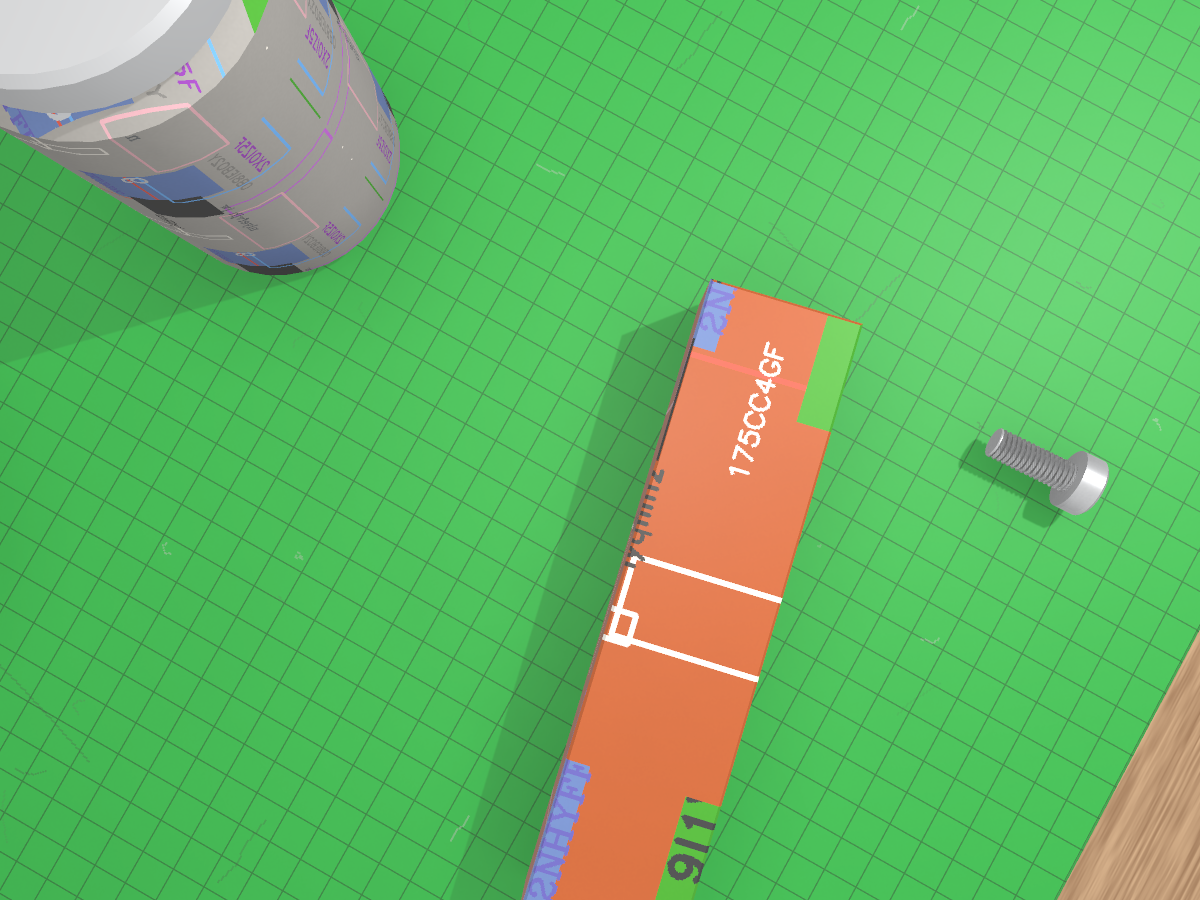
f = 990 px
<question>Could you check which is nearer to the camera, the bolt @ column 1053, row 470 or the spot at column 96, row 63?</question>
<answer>The spot at column 96, row 63.</answer>
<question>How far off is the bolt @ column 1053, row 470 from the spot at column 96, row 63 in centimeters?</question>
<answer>27.3 cm.</answer>
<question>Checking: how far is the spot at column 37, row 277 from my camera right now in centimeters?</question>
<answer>32.4 cm.</answer>
